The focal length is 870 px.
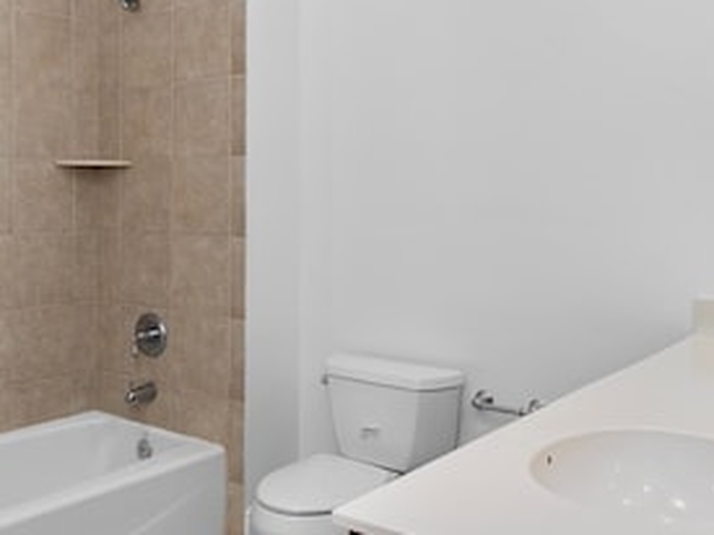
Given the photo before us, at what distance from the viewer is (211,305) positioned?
3.13m

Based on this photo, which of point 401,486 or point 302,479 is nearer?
point 401,486

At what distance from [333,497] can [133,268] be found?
4.18 feet

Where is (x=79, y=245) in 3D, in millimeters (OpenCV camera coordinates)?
(-1138, -87, 3453)

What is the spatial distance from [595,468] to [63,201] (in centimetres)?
240

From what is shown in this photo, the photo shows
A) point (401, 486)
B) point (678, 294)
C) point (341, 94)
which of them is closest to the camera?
point (401, 486)

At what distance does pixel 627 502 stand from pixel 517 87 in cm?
149

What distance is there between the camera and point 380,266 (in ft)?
10.3

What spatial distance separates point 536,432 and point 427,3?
1743 millimetres

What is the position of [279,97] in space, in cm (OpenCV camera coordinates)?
(-28, -61, 312)

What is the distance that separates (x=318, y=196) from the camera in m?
3.23

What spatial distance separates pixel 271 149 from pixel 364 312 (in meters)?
0.67

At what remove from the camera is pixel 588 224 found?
272cm

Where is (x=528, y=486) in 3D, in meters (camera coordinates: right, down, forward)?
(0.23, 0.31, 1.35)

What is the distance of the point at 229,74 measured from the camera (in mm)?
3009

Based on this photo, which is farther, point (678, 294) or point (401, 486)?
point (678, 294)

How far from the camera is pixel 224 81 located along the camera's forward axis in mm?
3025

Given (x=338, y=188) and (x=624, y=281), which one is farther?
(x=338, y=188)

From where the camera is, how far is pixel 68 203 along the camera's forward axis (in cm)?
339

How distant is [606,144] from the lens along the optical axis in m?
2.68

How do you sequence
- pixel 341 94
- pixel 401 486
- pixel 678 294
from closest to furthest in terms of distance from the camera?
1. pixel 401 486
2. pixel 678 294
3. pixel 341 94

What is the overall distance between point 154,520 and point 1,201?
4.22ft

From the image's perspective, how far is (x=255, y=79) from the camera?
119 inches
